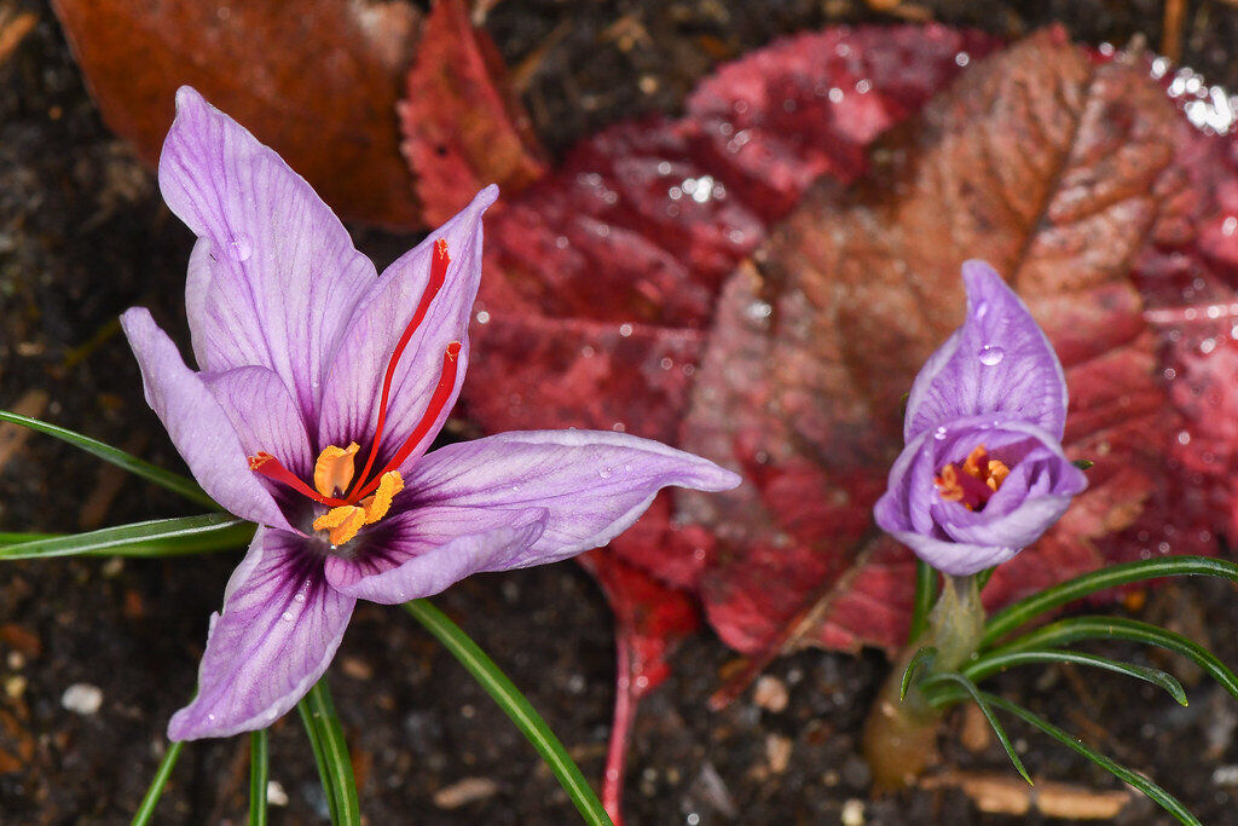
Wider than 3.1 centimeters? I mean the purple petal at (258, 253).
1: Yes
2: No
Answer: 2
The red saffron thread at (400, 347) from the partially opened crocus bud at (983, 440), distance?
1: 11 centimeters
2: 2 centimeters
3: 5 centimeters
4: 1 centimeter
Answer: 3
What depth does the camera see the purple petal at (258, 253) at?
1: 16 centimeters
2: 26 centimeters
Answer: 1
Please compute the straight-line distance between the purple petal at (258, 253) and the purple crocus flower at (341, 415).
1: 4 centimeters
2: 2 centimeters
Answer: 2
